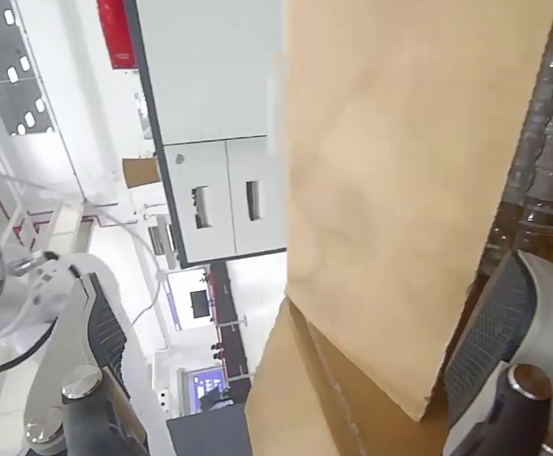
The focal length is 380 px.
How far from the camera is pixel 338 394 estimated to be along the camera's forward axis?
188 mm

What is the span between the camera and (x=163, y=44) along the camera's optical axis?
2.242ft

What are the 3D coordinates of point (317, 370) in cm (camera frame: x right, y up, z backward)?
(2.1, -7.8, -20.3)

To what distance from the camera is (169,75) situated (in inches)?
28.20

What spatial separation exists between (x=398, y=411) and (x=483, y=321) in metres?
0.106

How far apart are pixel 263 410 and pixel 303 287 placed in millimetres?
95

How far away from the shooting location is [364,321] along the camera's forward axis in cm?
18.7

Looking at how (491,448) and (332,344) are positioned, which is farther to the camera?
(332,344)

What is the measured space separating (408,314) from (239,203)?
31.33 inches

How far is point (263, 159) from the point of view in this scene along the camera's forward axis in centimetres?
87.5

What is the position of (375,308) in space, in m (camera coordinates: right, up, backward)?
(0.046, -0.040, -0.178)

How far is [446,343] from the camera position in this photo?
0.490 ft

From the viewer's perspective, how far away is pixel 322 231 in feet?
0.643

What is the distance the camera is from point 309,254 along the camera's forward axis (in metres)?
0.211

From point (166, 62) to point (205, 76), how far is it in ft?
0.236

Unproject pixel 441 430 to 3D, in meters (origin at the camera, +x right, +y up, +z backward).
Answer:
(0.074, -0.093, -0.168)

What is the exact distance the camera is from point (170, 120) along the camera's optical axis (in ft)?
2.507

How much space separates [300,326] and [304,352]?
0.018 metres

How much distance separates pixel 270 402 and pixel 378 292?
11.9 cm
